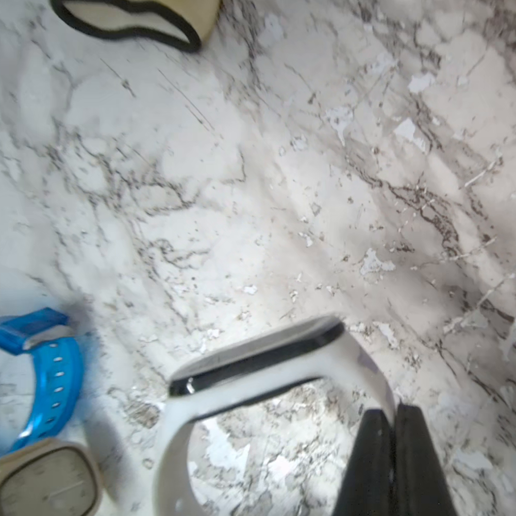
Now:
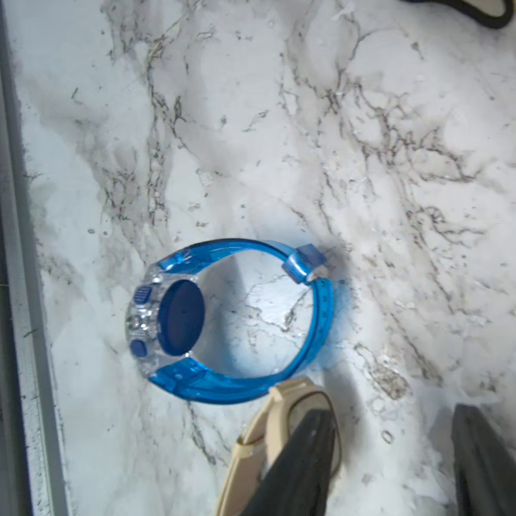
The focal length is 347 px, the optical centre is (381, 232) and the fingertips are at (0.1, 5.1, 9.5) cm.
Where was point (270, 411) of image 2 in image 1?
out of view
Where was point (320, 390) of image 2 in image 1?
[67, 445]
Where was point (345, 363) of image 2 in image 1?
[102, 409]
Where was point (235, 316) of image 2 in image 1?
out of view
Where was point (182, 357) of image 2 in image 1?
out of view
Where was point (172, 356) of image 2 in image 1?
out of view
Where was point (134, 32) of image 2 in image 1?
out of view
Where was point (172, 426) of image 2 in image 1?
out of view
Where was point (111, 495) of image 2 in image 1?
out of view
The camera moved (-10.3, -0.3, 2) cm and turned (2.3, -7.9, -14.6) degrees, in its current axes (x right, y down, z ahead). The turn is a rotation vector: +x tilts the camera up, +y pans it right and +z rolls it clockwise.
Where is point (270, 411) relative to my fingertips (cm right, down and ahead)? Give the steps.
Match in image 1: out of view, so can't triangulate
Depth by eye ≈ 12.0 cm
Right of the camera ≈ -3.8 cm
Down from the camera ≈ 5.8 cm
From the fingertips = (right, down, depth) − fingertips = (-3.8, 5.8, 12.0) − (0.1, 5.1, 9.5) = (-3.9, 0.7, 2.5) cm
Would closing now pinch that exact spot? no
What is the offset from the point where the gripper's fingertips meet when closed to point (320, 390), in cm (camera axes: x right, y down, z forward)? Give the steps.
Match in image 1: (67, 445)
Lens distortion: small
Corrected for the turn = (67, 445) rotated by (-2.3, 7.9, 14.6) degrees = (101, 366)
Disparity in x = 101 − 320 = -219 px
Pixels from centre = 101 − 381 = -280 px
Depth = (focal length × move right − pixels from centre × move ahead) / disparity = (347 × (-10.3) − (-280) × 2) / (-219) = (-3574.1 − (-560)) / (-219) = -3014.1 / (-219) = 13.8 cm
Right of the camera ≈ -2.4 cm
Down from the camera ≈ 5.8 cm
From the fingertips = (right, down, depth) − fingertips = (-2.4, 5.8, 13.8) − (0.1, 5.1, 9.5) = (-2.5, 0.7, 4.3) cm
Would closing now pinch that exact spot? no
